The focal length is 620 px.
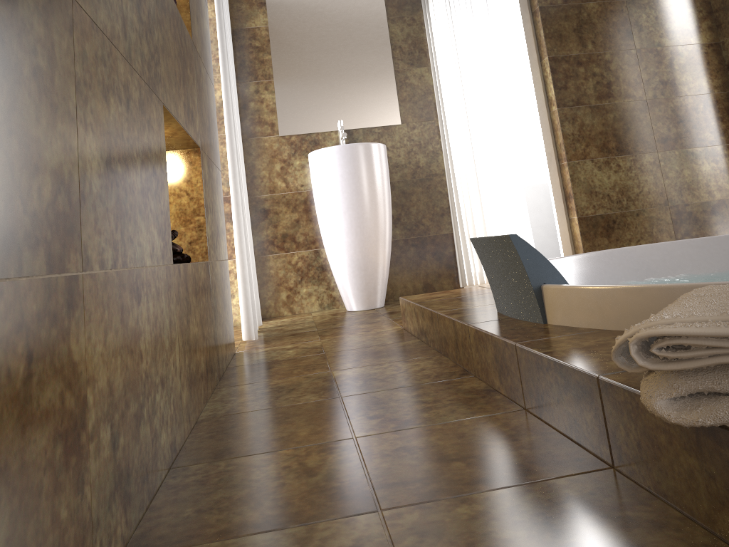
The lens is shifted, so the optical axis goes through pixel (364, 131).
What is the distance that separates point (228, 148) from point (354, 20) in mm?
1617

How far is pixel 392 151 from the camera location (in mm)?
3859

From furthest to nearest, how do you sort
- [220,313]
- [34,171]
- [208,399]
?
[220,313] > [208,399] > [34,171]

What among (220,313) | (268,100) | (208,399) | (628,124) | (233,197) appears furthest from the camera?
(628,124)

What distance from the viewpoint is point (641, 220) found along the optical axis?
3964mm

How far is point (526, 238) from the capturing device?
3.79 metres

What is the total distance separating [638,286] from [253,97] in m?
2.95

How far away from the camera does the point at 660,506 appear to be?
2.41 ft

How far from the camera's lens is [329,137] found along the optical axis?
383 cm

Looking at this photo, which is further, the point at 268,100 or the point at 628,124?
the point at 628,124

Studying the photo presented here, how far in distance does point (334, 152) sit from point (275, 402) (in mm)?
1965

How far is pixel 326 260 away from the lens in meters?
3.68

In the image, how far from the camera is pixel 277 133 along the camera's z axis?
3796mm

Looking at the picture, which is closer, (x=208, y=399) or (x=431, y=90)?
(x=208, y=399)

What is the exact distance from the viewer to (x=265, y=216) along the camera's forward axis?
369 cm

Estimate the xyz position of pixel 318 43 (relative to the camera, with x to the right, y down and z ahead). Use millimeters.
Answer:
(-293, -562, 3929)

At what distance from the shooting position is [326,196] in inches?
133

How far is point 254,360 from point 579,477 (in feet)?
4.98

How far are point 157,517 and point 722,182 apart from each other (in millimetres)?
4171

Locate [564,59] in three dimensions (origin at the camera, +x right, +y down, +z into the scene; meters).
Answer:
(1.34, -0.48, 4.12)

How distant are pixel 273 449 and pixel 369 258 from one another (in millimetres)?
2200

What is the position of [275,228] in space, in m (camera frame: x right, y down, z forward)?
(-0.53, 0.58, 3.69)

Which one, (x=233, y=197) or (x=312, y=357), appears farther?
(x=233, y=197)
